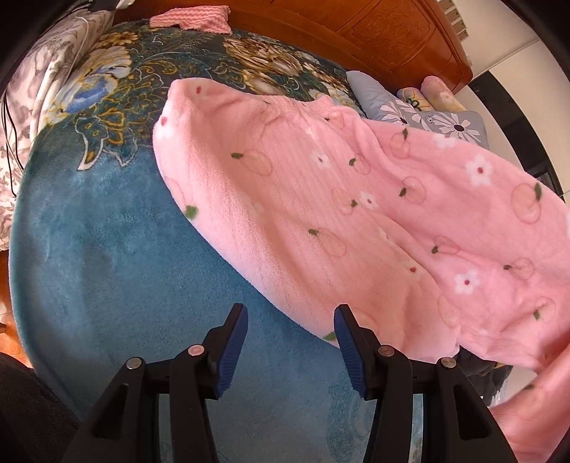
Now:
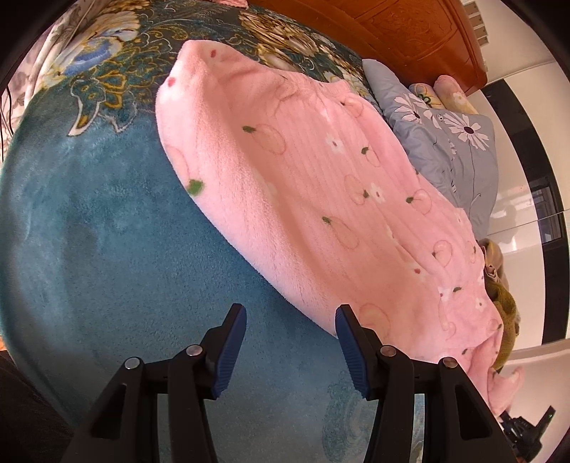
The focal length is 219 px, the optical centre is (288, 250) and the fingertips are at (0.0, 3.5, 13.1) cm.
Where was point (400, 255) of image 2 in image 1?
[395, 255]
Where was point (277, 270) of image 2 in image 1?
[264, 279]
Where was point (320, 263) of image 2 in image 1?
[304, 272]
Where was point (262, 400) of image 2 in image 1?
[263, 401]
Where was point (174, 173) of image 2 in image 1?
[173, 201]
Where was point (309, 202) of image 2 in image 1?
[296, 216]
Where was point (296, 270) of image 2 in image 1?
[281, 278]
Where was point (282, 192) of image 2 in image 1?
[269, 210]
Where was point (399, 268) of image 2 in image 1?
[390, 269]
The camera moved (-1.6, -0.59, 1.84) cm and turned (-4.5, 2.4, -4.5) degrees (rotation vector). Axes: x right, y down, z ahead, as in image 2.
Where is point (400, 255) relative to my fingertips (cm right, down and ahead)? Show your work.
Match in image 1: (395, 255)
Lens distortion: too large to triangulate
Depth by eye: about 23.7 cm
Right of the camera: about 13.4 cm
Down from the camera: about 0.6 cm
Offset = (right, down, depth) - fingertips = (13.4, 0.6, 23.7) - (0.0, 3.5, 13.1) = (13.4, -2.9, 10.6) cm
Between the fingers? no
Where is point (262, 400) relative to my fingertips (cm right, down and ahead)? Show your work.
Match in image 1: (263, 401)
Lens distortion: large, but it mostly cancels out here
With the camera's turn undone = (263, 401) rotated by (4.5, -2.4, 4.5) degrees = (244, 375)
Shift in y = 375 - 400 = -25 px
Pixels from centre = 375 - 250 = 125 px
Depth = (focal length * move down - pixels from centre * move ahead) / shift = (219 * (-0.59) - 125 * 1.84) / (-25) = (-129.21 - 230) / (-25) = -359.21 / (-25) = 14.4 cm
Right of the camera: about -2.1 cm
Down from the camera: about 12.0 cm
Offset = (right, down, depth) - fingertips = (-2.1, 12.0, 14.4) - (0.0, 3.5, 13.1) = (-2.1, 8.5, 1.3) cm
Between the fingers? no
